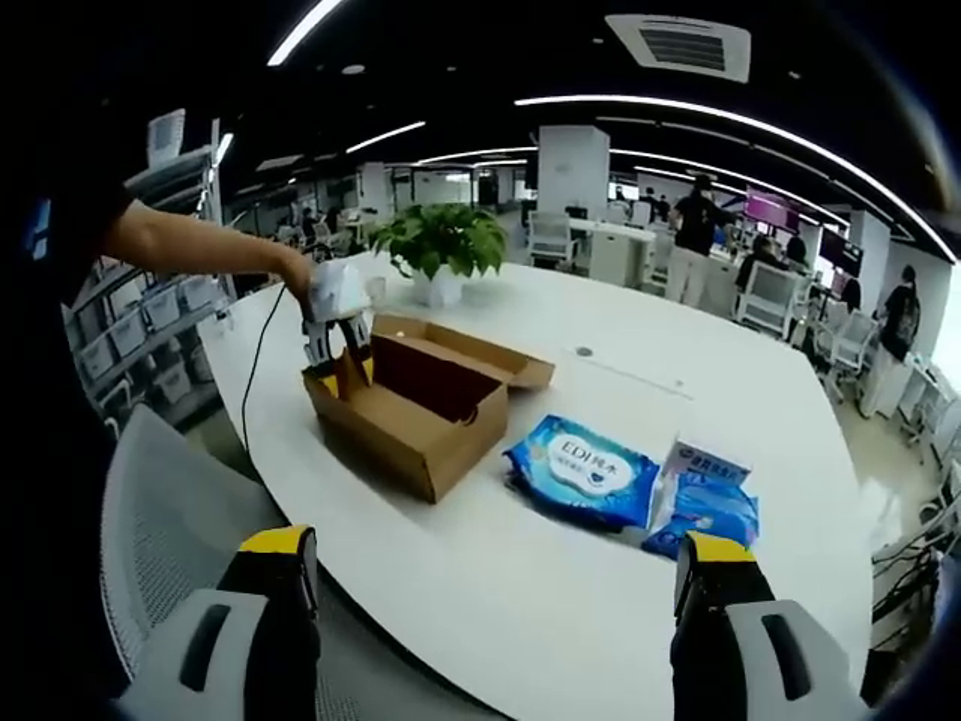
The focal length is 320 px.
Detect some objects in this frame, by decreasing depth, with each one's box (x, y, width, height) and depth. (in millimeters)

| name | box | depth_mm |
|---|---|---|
| white office chair | [607, 200, 24, 25] | 4522 |
| white office chair | [529, 212, 46, 52] | 3152 |
| white office chair | [641, 228, 33, 69] | 2711 |
| green potted plant | [372, 203, 134, 103] | 745 |
| brown cardboard box | [303, 315, 251, 188] | 500 |
| blue wet wipes pack | [505, 415, 154, 117] | 356 |
| blue wet wipes pack | [641, 472, 119, 88] | 265 |

